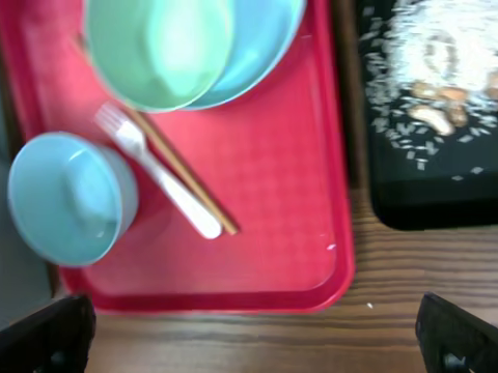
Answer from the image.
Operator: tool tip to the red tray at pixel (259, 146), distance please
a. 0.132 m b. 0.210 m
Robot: b
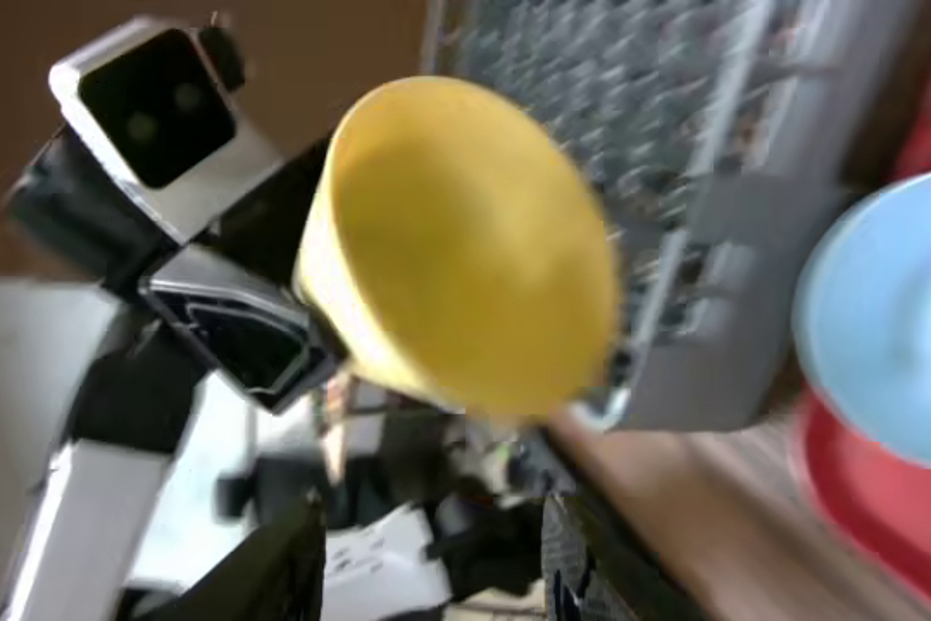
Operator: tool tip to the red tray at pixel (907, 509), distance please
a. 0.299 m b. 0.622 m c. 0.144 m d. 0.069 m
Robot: a
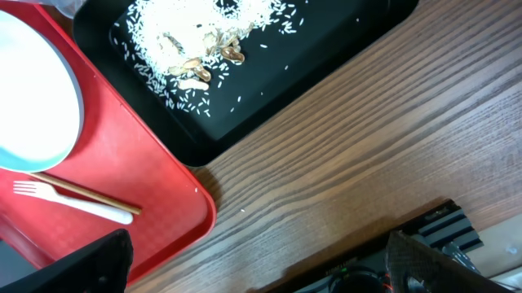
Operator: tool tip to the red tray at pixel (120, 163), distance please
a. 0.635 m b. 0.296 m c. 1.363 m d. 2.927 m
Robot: b
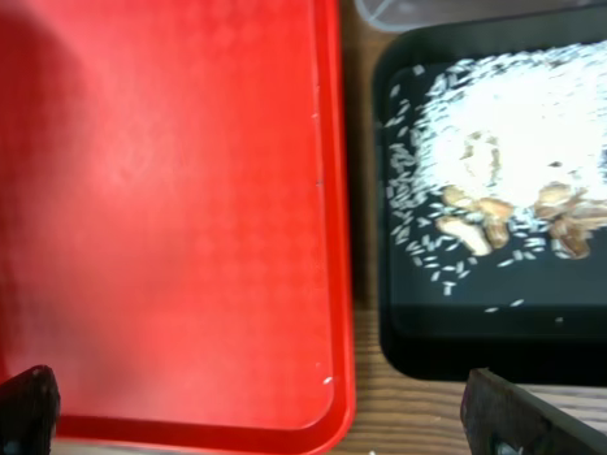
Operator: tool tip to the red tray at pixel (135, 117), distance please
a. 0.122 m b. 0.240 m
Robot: b
